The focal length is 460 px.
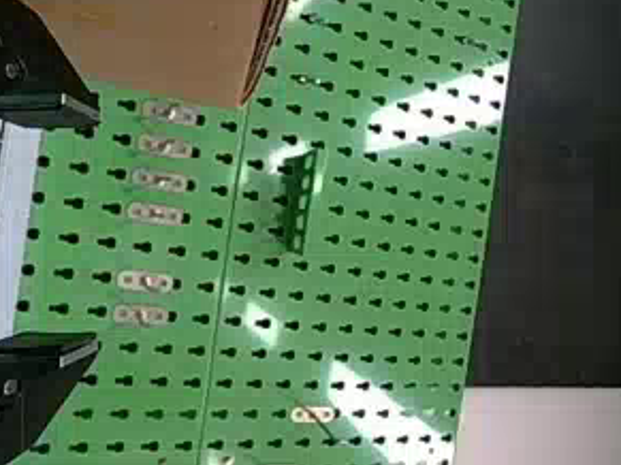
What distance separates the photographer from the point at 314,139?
762 millimetres

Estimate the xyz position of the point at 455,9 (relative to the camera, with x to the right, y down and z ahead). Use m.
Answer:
(0.267, -0.412, 0.850)

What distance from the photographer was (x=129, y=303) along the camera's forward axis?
661 millimetres

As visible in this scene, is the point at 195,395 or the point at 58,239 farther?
the point at 195,395

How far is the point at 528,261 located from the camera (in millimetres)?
1164

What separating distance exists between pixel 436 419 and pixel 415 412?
0.164 ft

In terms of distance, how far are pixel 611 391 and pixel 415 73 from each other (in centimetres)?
108.4

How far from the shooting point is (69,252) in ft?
2.067

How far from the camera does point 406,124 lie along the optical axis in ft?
2.702

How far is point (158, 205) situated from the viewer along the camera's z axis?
26.44 inches

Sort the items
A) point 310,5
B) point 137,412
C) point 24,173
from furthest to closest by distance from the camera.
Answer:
point 310,5 → point 137,412 → point 24,173

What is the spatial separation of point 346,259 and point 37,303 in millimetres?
470

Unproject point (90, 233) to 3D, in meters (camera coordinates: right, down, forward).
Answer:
(-0.310, 0.001, 0.639)

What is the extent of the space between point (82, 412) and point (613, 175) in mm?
1371

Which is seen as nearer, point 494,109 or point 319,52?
point 319,52

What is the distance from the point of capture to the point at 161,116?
67.1cm

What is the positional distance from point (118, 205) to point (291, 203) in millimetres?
260

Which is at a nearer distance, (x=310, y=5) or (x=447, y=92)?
(x=310, y=5)

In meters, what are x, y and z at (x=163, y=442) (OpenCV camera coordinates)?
(-0.223, 0.318, 0.688)

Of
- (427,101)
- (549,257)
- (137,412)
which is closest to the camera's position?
(137,412)

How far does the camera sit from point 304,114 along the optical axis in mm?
755

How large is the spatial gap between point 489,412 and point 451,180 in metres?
0.621

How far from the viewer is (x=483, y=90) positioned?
878 mm
